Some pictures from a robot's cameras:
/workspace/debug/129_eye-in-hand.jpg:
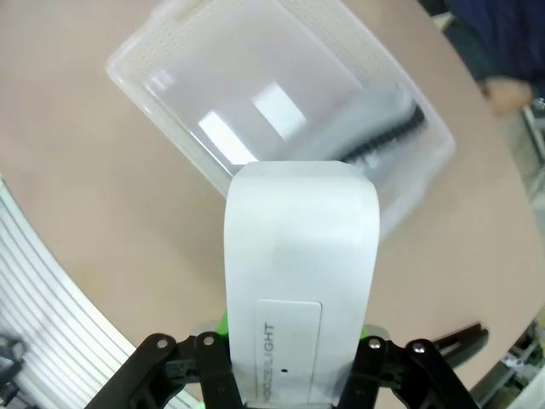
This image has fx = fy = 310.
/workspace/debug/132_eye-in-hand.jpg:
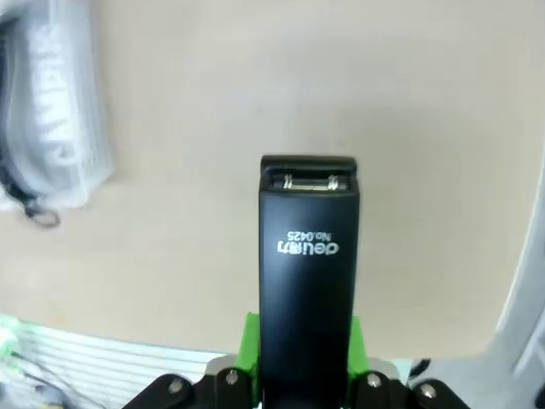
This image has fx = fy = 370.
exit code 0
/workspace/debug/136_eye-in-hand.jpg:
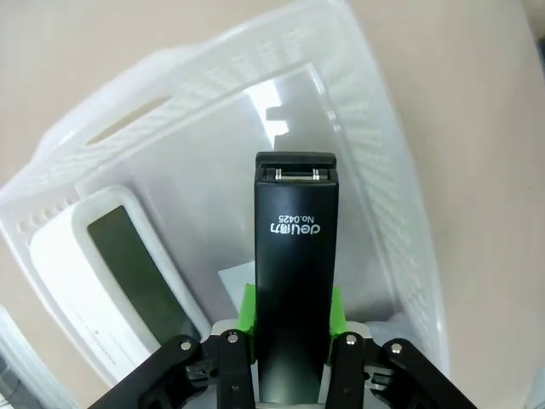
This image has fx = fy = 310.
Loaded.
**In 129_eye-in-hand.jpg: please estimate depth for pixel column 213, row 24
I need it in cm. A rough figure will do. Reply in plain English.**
31 centimeters or so.

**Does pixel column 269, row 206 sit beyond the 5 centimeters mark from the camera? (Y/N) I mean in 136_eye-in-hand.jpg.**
Y.

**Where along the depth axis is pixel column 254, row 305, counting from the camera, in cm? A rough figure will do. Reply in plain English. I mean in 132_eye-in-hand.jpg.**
Pixel column 254, row 305 sits about 41 centimeters away.

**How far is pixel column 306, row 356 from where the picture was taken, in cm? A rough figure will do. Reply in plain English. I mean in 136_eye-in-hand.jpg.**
Around 11 centimeters.

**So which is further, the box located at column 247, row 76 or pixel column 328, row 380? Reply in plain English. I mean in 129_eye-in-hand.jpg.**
The box located at column 247, row 76 lies farther out.

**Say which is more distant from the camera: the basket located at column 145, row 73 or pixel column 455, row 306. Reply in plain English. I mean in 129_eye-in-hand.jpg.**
It would be pixel column 455, row 306.

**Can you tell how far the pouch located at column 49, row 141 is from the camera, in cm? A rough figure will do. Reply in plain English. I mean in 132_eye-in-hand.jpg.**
Roughly 31 centimeters from the viewpoint.

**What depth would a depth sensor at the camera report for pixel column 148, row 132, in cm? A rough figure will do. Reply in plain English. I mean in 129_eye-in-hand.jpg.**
Approximately 32 centimeters.

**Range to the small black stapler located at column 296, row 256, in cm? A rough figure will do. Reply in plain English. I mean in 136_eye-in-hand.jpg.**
10 centimeters.

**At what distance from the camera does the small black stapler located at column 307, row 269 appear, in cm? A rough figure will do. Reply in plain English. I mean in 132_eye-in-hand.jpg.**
Roughly 10 centimeters from the viewpoint.

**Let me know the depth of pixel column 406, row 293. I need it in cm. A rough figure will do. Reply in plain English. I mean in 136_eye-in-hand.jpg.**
Roughly 21 centimeters from the viewpoint.

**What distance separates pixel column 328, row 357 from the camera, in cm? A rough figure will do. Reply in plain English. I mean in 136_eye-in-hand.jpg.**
Roughly 11 centimeters from the viewpoint.

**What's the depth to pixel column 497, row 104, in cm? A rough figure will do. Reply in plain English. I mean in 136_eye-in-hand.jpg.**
About 17 centimeters.

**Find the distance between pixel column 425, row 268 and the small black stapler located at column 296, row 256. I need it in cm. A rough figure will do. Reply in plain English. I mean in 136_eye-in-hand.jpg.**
approx 15 centimeters

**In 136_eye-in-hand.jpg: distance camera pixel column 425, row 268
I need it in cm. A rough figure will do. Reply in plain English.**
It's roughly 21 centimeters from the lens.

